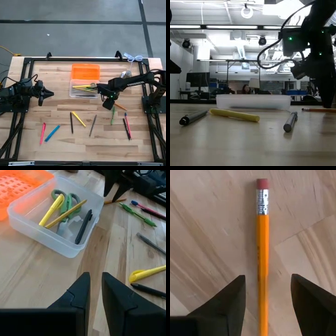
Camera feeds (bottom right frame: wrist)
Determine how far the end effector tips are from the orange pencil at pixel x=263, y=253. The fingertips are 1.9 cm from the orange pencil at pixel x=263, y=253.
